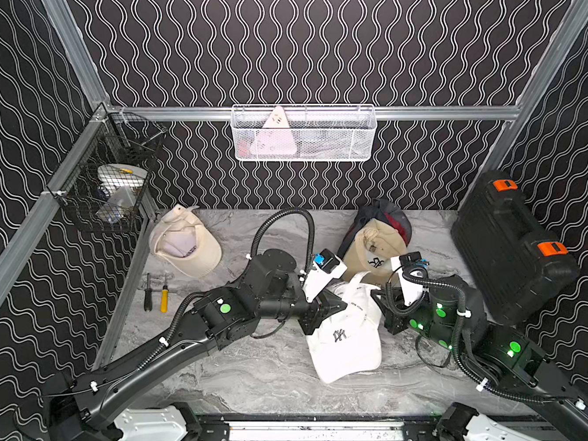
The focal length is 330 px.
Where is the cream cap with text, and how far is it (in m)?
(178, 238), 1.138 m
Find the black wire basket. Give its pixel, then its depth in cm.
(110, 175), 80.9 cm
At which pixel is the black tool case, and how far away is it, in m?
(497, 232), 0.891 m
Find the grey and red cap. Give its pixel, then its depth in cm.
(389, 213), 116.6 cm
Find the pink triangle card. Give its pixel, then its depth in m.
(267, 142), 0.893 m
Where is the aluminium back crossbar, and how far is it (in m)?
(116, 112), 0.927 m
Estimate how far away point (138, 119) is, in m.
0.943
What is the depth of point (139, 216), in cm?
123.4
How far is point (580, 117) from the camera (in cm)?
76.7
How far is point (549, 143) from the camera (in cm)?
85.8
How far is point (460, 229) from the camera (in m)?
1.076
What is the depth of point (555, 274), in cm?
73.5
